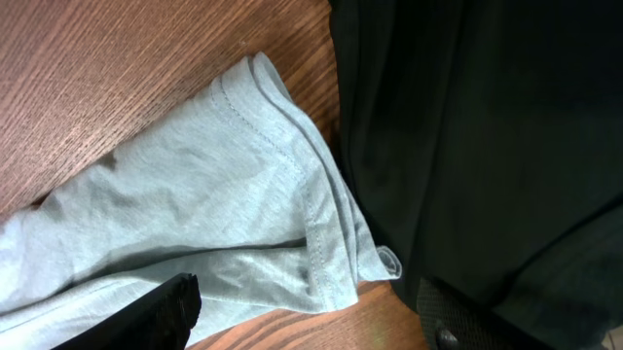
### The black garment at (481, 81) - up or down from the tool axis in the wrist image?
Up

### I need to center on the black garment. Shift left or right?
Right

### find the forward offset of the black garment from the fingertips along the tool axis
About 3.4 inches

